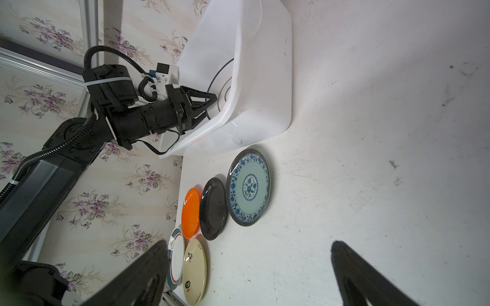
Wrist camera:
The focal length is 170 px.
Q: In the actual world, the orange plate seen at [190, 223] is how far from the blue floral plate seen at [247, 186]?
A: It comes to 12.0 inches.
